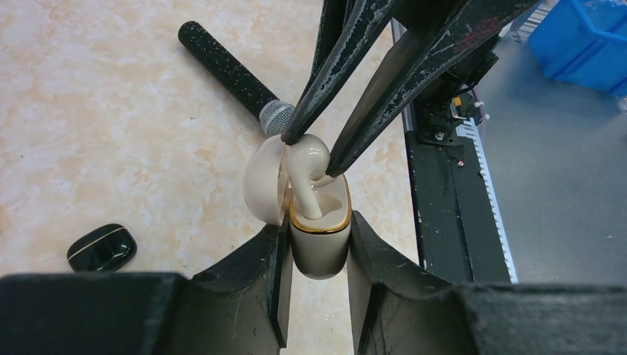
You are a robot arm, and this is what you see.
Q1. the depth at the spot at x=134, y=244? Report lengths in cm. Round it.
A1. 31 cm.

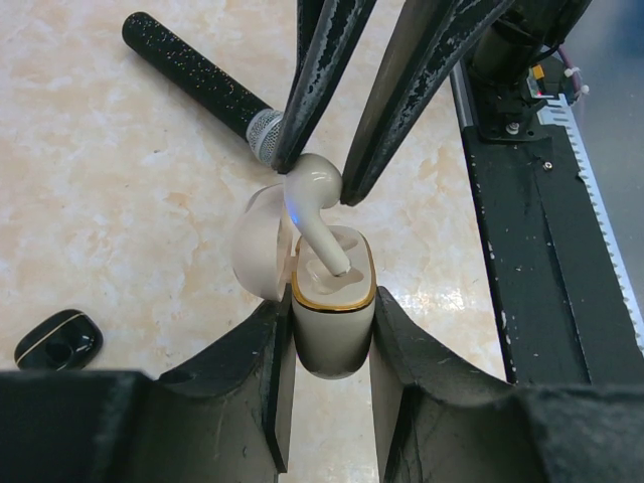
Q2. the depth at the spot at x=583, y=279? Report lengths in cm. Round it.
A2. 38 cm.

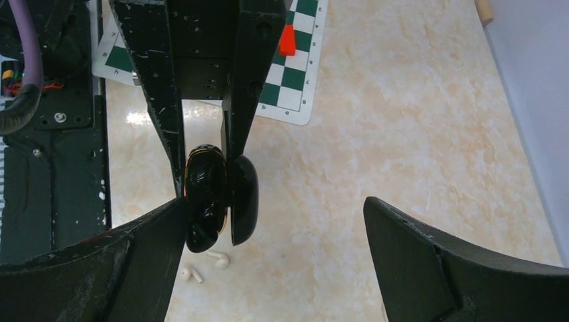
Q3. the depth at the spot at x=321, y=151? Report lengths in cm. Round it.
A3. 46 cm.

